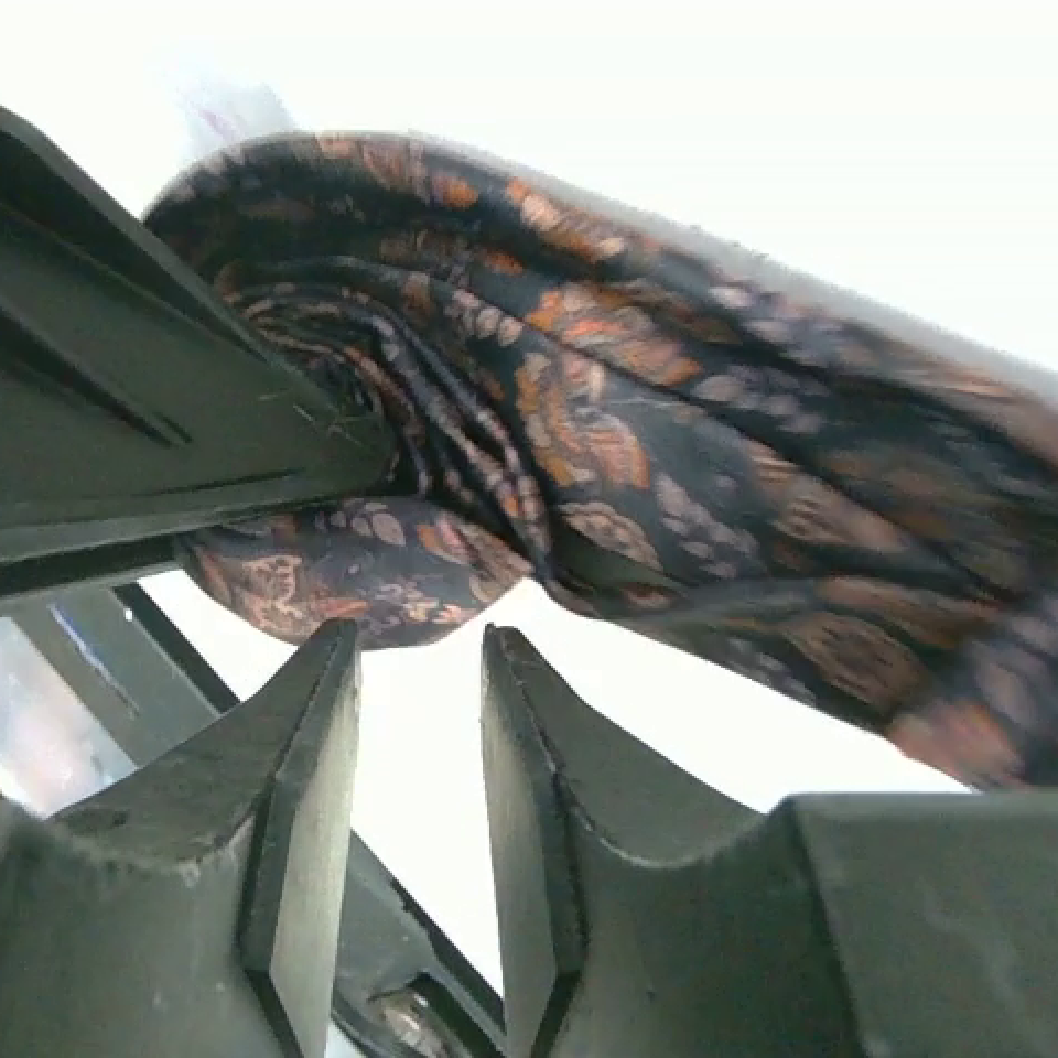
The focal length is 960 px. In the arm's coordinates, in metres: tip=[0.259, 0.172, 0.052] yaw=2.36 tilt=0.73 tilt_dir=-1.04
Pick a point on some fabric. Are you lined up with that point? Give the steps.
Fabric: pixel (770, 486)
Where the gripper would land if lowered vertically: (497, 576)
Offset right in the picture ~ 0.037 m
Offset up in the picture ~ 0.032 m
Picture right, in the arm's axes = (cos(yaw), sin(yaw)) = (cos(2.36), sin(2.36)) = (-0.710, 0.704)
Picture up, in the arm's axes = (-sin(yaw), cos(yaw)) = (-0.704, -0.710)
Move = offset right * picture right + offset up * picture up = 0.037 * (-0.710, 0.704) + 0.032 * (-0.704, -0.710) = (-0.049, 0.003) m
Target = tip + move = (0.259, 0.172) + (-0.049, 0.003) = (0.210, 0.175) m
Distance to move = sqrt((-0.049)**2 + 0.003**2) = 0.049 m
Lined up (within 0.02 m)? 0.049 >= 0.02, so no
